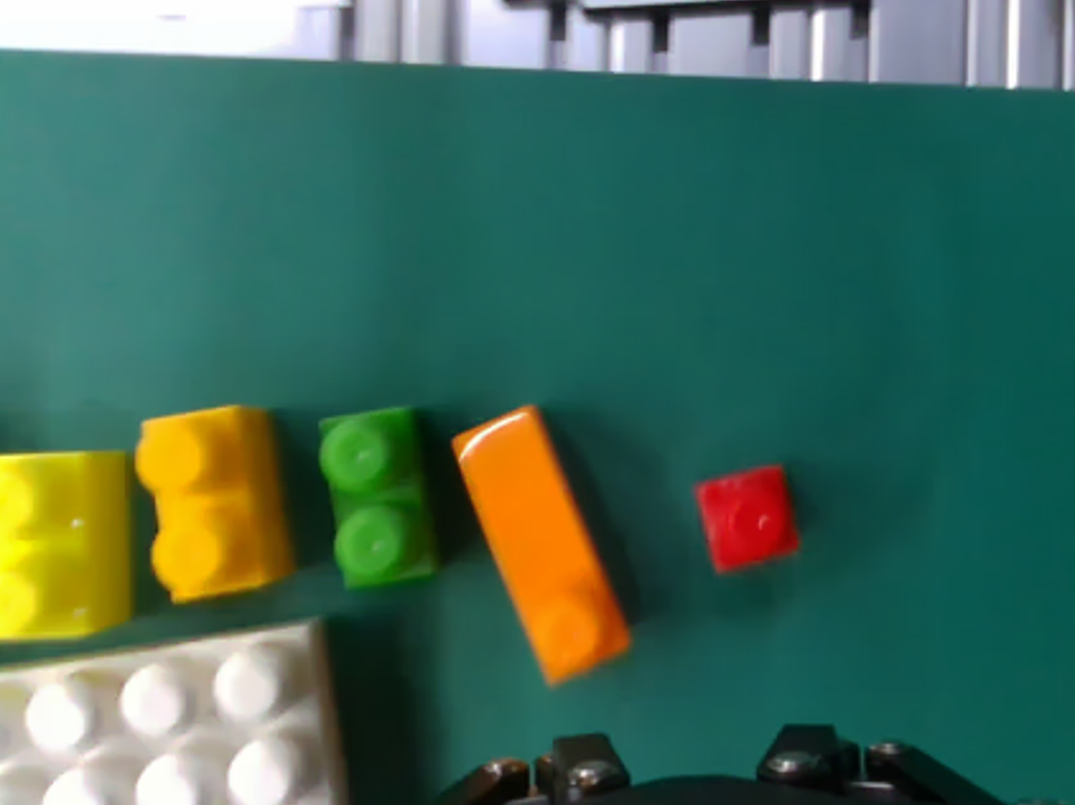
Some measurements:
How long is it, the orange brick near (523, 500) in cm? Just the number. 9.0
gripper aperture needed for the small green plastic brick near (370, 441) in cm? Just the number. 3.1
will need to grip the orange brick near (523, 500), how wide is it
[cm] Just the number. 3.2
Please tell me how long the small green plastic brick near (370, 441) is. [cm] Just the number. 5.8
